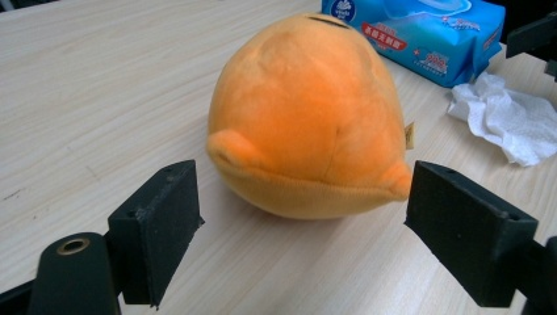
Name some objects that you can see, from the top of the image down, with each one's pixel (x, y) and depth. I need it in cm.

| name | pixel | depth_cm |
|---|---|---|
| blue wet wipes pack | [447, 42] | 29.9 |
| orange plush toy | [306, 122] | 13.3 |
| crumpled white tissue | [524, 126] | 27.0 |

